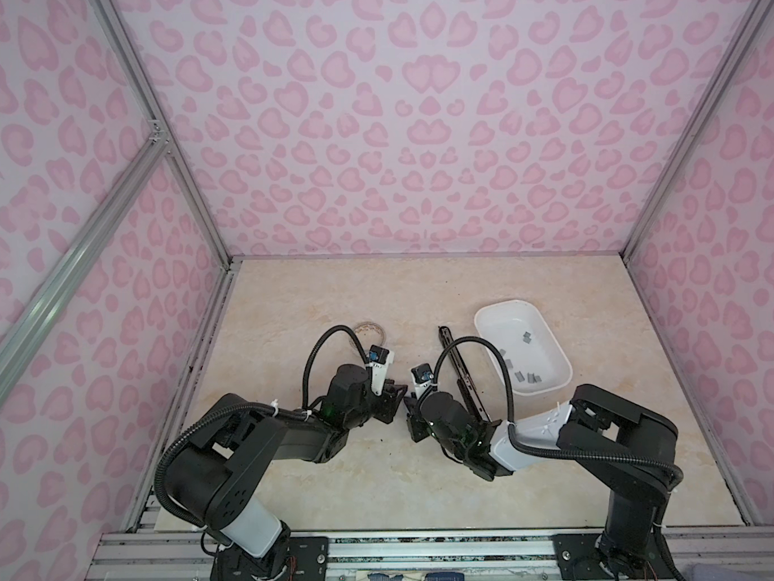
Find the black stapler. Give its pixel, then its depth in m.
(469, 392), 0.933 m
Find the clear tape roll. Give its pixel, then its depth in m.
(366, 332), 1.065 m
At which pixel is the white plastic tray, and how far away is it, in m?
(535, 361), 1.008 m
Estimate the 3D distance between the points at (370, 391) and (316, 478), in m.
0.209
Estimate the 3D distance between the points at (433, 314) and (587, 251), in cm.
52.9
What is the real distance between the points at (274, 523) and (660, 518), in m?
0.551
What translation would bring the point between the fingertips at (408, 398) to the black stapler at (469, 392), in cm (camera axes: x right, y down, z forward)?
13.5, -1.0, 2.1
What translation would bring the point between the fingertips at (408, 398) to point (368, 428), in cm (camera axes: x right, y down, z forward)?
-8.5, 6.5, 0.0
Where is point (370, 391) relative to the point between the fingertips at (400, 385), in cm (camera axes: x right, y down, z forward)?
-5.9, -1.0, -9.5
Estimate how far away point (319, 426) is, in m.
0.658
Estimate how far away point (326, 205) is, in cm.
113.9
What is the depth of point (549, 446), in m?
0.560
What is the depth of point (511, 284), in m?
1.170
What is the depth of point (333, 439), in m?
0.693
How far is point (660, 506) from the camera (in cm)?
47.4
